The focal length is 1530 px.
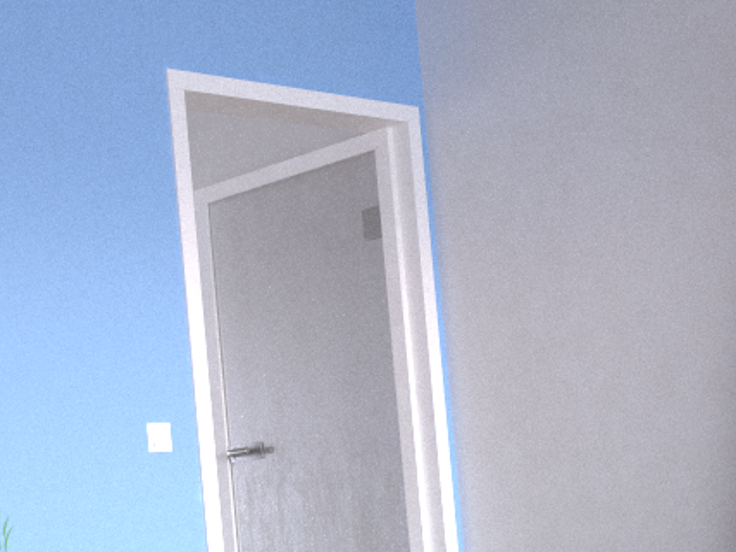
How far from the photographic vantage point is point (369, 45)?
16.5 ft

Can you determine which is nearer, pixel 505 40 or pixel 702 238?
pixel 702 238

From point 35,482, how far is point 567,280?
1.76 metres

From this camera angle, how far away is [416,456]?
16.2ft

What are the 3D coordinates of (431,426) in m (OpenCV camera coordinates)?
(0.21, 0.48, 4.95)

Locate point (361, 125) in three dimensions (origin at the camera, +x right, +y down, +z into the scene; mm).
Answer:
(-29, -476, 5056)

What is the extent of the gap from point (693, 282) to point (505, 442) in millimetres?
799

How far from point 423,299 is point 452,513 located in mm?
692

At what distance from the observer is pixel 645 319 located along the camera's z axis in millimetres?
4524

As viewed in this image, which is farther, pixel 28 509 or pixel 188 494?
pixel 188 494

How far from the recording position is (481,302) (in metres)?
4.95

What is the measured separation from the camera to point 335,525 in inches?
204

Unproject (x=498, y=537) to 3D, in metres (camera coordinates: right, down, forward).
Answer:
(0.42, 0.82, 4.85)

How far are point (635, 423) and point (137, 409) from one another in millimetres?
1451

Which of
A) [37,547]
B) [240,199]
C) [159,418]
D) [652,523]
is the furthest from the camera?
[240,199]

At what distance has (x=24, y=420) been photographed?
385 centimetres

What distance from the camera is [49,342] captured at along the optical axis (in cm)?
395

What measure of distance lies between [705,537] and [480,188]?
4.35 feet

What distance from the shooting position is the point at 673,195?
4.49 metres

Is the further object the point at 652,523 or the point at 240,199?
the point at 240,199

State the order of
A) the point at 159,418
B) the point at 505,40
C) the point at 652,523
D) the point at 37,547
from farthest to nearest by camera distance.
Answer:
the point at 505,40
the point at 652,523
the point at 159,418
the point at 37,547

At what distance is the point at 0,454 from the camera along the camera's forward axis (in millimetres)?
3781

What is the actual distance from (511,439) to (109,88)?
1.65 metres
